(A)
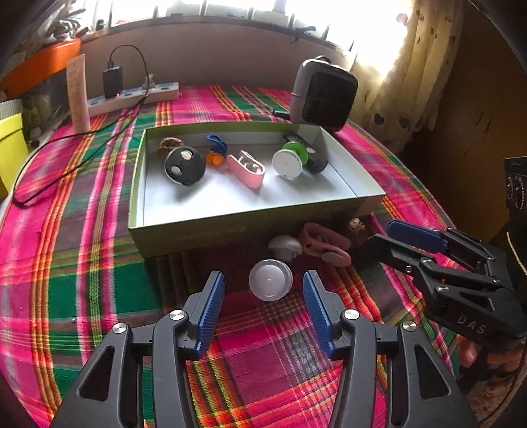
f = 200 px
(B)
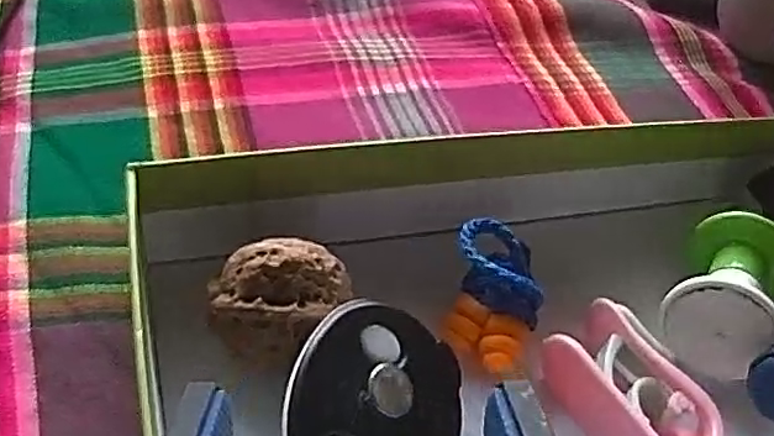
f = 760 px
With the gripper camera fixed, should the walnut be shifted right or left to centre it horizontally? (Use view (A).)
Left.
